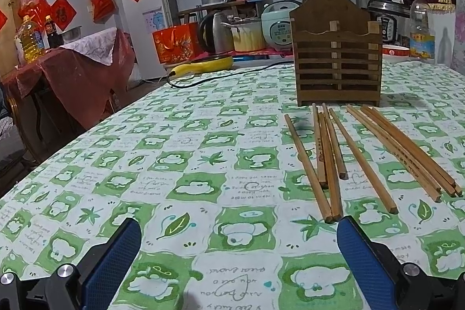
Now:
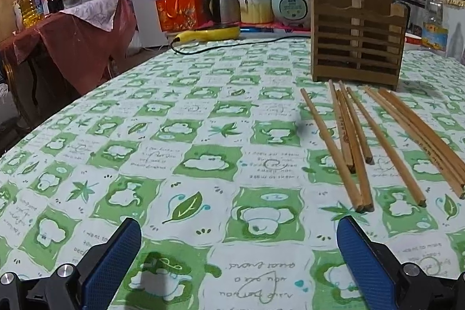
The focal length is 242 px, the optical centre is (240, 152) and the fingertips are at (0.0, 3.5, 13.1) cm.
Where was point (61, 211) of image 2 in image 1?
[71, 233]
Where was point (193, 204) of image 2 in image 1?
[182, 223]
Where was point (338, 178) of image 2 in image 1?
[311, 195]
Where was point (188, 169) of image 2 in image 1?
[179, 194]
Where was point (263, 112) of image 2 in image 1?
[248, 140]
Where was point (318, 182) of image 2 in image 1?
[292, 199]
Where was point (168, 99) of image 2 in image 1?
[163, 132]
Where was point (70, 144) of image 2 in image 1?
[77, 176]
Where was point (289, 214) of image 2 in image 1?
[263, 228]
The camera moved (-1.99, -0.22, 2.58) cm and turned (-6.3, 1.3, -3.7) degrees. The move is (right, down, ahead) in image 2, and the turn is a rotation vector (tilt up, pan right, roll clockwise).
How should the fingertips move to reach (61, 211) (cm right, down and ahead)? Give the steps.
Match in image 1: (71, 233)
Lens distortion: too large to triangulate
Depth by eye ~ 13.6 cm
Right of the camera ~ -12.9 cm
Down from the camera ~ 4.3 cm
From the fingertips = (right, down, depth) - fingertips = (-12.9, 4.3, 13.6) - (0.0, 3.5, 13.1) = (-12.9, 0.8, 0.5) cm
Is that point where the fingertips would close? no
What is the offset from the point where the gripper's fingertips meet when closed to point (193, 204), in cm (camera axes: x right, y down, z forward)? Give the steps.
Match in image 1: (182, 223)
Lens distortion: too large to triangulate
Depth by eye ~ 14.5 cm
Right of the camera = (x - centre x) * depth / focal length = (193 - 240) * 14.5 / 242 = -2.8 cm
Down from the camera = (y - centre y) * depth / focal length = (204 - 152) * 14.5 / 242 = 3.1 cm
From the fingertips = (right, down, depth) - fingertips = (-2.8, 3.1, 14.5) - (0.0, 3.5, 13.1) = (-2.8, -0.4, 1.4) cm
Is that point where the fingertips would close? maybe
